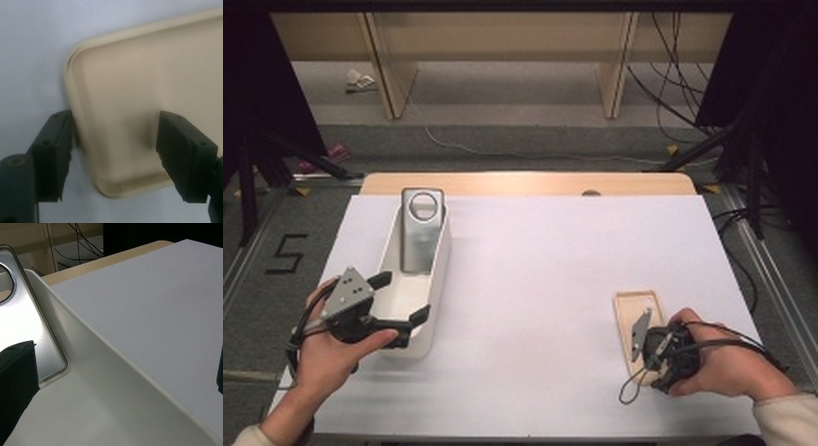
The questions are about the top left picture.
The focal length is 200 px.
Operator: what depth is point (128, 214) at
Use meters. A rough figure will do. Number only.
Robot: 0.14
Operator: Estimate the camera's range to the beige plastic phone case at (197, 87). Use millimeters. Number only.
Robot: 119
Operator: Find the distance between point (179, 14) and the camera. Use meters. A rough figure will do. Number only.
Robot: 0.10
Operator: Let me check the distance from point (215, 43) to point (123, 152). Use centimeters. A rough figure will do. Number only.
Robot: 8
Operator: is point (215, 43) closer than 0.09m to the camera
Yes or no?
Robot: no
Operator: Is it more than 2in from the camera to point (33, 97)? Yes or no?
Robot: yes
